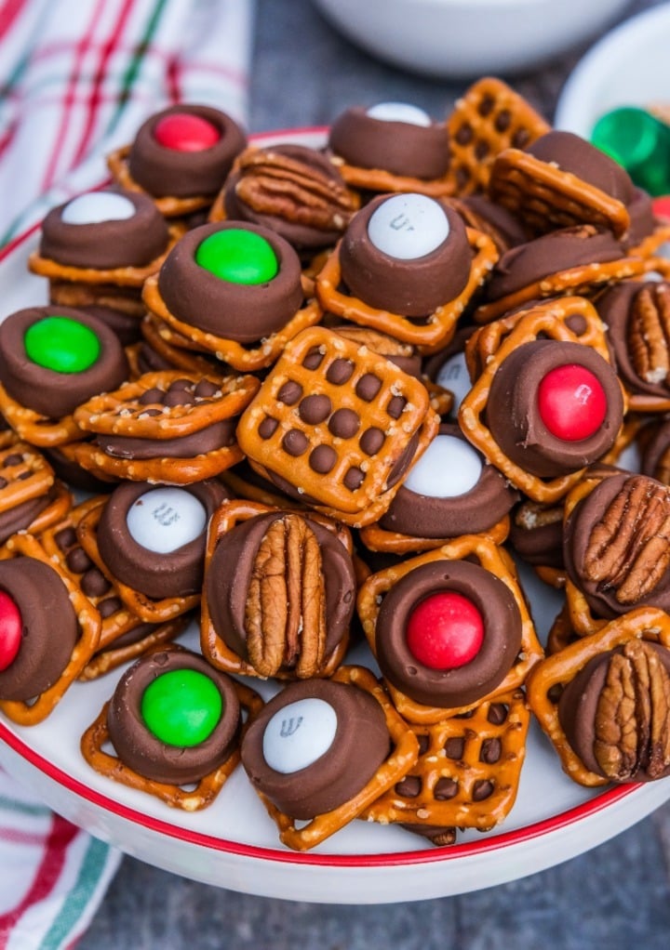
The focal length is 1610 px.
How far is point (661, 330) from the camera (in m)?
0.287
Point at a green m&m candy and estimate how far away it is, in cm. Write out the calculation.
Pixel: (181, 707)
Endpoints: (141, 714), (222, 701)
Size in pixels = √((222 - 141)² + (714 - 701)²) = 82 px
Actual size ≈ 1.3 cm
Depth = focal length × actual size / size in pixels = 1610 × 1.3 / 82 = 25.5 cm
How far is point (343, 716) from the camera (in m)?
0.256
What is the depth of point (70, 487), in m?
0.299
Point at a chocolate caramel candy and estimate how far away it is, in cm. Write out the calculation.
Pixel: (280, 593)
Endpoints: (267, 515), (298, 677)
Size in pixels = √((298 - 267)² + (677 - 515)²) = 165 px
Actual size ≈ 2.7 cm
Depth = focal length × actual size / size in pixels = 1610 × 2.7 / 165 = 26.3 cm
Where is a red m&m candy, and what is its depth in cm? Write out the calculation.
Pixel: (445, 631)
Endpoints: (422, 665), (466, 598)
Size in pixels = √((466 - 422)² + (665 - 598)²) = 80 px
Actual size ≈ 1.3 cm
Depth = focal length × actual size / size in pixels = 1610 × 1.3 / 80 = 26.2 cm
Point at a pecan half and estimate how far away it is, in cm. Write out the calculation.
Pixel: (286, 601)
Endpoints: (284, 667), (290, 514)
Size in pixels = √((290 - 284)² + (667 - 514)²) = 153 px
Actual size ≈ 2.5 cm
Depth = focal length × actual size / size in pixels = 1610 × 2.5 / 153 = 26.3 cm
